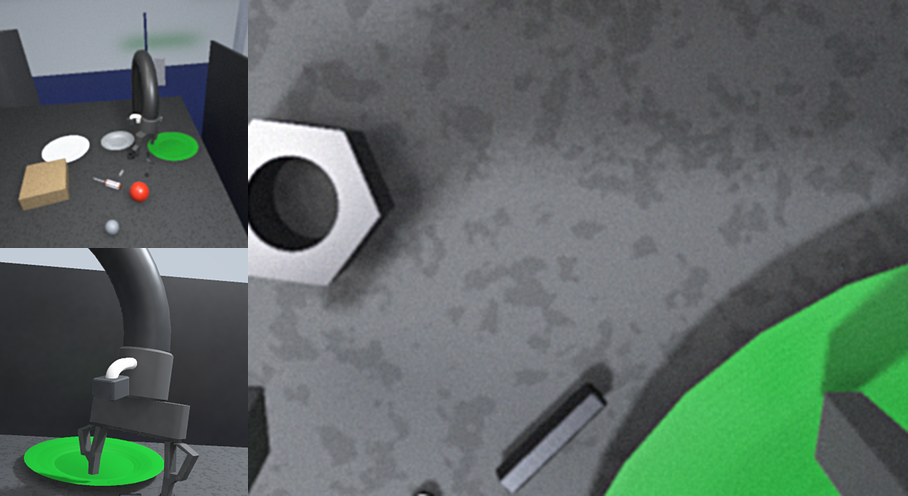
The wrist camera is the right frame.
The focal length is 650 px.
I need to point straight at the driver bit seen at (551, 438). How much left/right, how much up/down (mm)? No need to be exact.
right by 3 mm, down by 16 mm
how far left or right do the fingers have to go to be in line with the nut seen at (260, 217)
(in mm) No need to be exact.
left by 60 mm
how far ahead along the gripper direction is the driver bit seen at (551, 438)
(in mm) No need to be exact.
about 17 mm
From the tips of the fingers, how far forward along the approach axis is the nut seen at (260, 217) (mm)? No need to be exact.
about 25 mm
